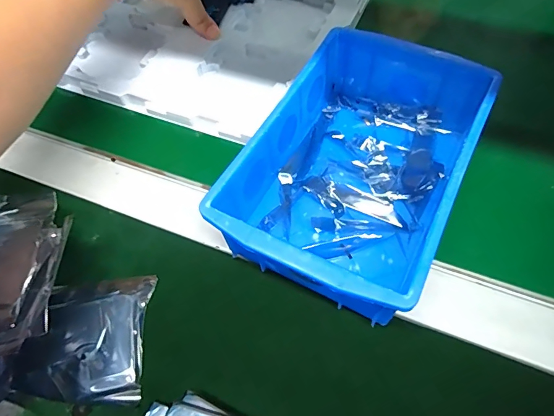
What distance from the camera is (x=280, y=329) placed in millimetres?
256

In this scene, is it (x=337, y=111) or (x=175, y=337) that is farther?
(x=337, y=111)

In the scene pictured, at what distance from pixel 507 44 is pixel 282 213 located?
28.7 cm

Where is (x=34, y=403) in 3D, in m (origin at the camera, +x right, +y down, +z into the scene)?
(-0.149, 0.120, 0.248)

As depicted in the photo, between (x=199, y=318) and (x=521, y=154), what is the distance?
278mm

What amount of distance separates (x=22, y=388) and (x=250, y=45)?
336 millimetres

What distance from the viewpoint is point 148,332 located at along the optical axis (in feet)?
0.87

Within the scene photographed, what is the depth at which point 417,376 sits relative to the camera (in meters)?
0.24

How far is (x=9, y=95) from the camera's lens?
0.778 feet

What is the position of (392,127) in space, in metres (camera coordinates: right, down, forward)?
(0.097, -0.068, 0.330)

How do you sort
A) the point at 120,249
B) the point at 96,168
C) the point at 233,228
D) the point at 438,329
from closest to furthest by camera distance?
the point at 233,228 → the point at 438,329 → the point at 120,249 → the point at 96,168

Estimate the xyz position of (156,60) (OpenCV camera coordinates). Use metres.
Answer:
(-0.119, -0.144, 0.393)

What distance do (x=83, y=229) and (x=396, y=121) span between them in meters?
0.27

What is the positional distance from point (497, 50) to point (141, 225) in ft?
1.18

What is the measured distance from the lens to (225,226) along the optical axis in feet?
0.74

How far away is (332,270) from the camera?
208 millimetres

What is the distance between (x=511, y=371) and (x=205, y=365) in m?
0.19

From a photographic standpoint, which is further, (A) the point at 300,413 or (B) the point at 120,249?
(B) the point at 120,249

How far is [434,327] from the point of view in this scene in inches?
9.93

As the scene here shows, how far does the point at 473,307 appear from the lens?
25.5 cm

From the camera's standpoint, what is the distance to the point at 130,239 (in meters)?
0.30

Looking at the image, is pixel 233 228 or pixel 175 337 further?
pixel 175 337

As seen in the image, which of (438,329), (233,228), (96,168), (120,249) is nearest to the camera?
(233,228)
